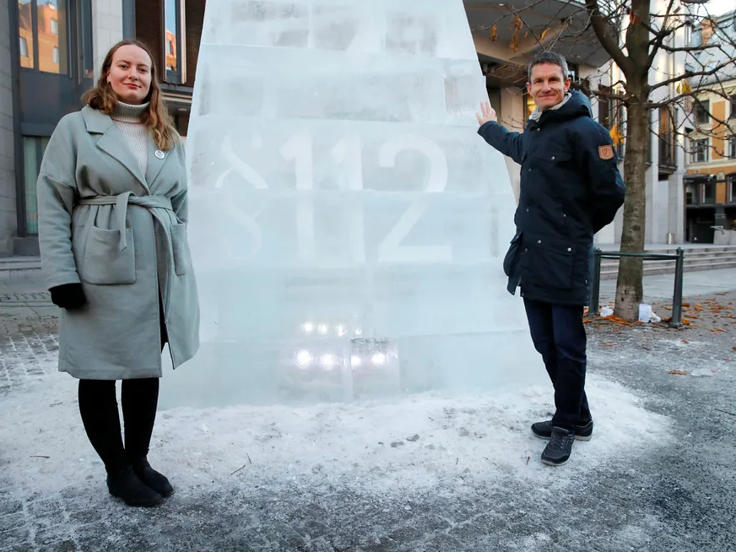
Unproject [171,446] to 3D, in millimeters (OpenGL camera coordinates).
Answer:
(-1061, -924, -2994)

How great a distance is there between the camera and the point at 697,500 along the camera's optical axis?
99.0 inches

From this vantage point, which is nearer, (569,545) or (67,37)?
(569,545)

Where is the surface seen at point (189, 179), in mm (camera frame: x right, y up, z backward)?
(-1172, 634, -3636)

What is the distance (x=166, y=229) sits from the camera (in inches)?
94.1

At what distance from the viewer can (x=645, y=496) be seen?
2.54 metres

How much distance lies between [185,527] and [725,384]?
427 cm

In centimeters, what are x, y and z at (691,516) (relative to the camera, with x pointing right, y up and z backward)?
(136, -101, -238)

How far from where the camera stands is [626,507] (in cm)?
244

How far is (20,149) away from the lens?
608 inches

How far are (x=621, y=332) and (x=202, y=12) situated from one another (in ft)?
52.5

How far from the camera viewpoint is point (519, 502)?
2.48 m

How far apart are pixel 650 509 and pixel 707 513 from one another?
0.23 meters

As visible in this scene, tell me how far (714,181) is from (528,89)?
158 feet

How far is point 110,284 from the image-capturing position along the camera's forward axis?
228 cm

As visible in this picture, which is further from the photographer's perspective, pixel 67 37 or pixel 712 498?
pixel 67 37

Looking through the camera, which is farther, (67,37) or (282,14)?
(67,37)

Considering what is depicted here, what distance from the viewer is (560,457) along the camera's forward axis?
2.85 meters

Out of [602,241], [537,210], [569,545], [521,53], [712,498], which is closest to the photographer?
[569,545]

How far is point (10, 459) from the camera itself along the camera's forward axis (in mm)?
2865

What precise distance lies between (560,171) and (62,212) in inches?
92.6

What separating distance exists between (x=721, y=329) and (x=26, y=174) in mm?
16961

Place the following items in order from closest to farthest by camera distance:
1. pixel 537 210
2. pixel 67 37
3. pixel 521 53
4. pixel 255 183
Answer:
pixel 537 210
pixel 255 183
pixel 67 37
pixel 521 53
